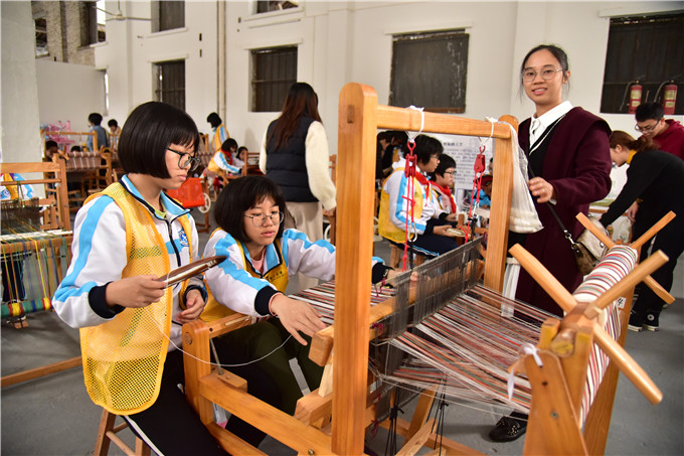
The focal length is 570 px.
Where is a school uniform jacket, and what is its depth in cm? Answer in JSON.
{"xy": [275, 269], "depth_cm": 202.3}
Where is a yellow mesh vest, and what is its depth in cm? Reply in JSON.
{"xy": [133, 328], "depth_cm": 159.0}
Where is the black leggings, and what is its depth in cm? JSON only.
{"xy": [183, 419], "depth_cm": 159.9}
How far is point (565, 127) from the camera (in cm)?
198.7
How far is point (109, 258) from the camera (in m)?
1.526
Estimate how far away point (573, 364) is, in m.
0.981
